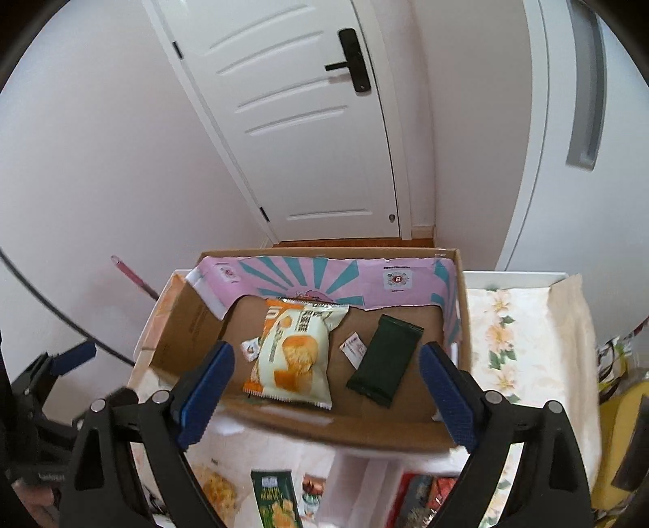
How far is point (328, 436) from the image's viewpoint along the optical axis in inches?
5.68

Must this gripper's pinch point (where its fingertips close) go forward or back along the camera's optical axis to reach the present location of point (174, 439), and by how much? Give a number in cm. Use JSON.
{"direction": "back", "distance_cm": 7.7}

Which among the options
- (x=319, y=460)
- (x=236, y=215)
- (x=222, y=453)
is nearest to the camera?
(x=319, y=460)

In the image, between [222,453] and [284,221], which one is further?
[284,221]

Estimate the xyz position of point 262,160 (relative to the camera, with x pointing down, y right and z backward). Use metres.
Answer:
(-0.571, -0.306, -1.101)

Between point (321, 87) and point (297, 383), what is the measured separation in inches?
38.79

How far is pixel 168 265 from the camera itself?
0.875 metres

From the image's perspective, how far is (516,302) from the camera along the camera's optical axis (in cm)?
24.6

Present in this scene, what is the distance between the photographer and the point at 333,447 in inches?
5.58

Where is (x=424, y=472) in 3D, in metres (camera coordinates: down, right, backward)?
(0.191, 0.098, -0.173)

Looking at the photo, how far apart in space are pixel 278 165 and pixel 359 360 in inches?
43.01

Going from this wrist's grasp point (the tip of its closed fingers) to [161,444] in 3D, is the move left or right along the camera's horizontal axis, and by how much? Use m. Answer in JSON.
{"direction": "left", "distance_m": 0.047}

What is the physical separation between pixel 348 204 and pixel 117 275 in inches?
43.10

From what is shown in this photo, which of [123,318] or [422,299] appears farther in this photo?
[123,318]

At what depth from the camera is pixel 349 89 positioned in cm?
74.2

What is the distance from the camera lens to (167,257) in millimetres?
864

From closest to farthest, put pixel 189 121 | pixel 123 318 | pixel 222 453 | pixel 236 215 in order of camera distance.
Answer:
pixel 222 453 → pixel 123 318 → pixel 189 121 → pixel 236 215

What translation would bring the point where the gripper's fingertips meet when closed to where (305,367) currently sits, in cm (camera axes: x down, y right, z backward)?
(5.3, -2.1, -10.6)

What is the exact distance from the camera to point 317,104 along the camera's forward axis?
0.822 metres

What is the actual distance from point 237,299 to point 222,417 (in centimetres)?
20.5

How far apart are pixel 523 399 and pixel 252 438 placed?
1.036ft

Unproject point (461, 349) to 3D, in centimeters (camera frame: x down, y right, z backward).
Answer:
(5.4, 10.1, -16.0)

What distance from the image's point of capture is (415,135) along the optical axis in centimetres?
84.3

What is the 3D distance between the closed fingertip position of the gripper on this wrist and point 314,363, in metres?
0.122

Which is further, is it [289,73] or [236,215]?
[236,215]

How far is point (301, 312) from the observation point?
27.3cm

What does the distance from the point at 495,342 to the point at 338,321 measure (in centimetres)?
19.0
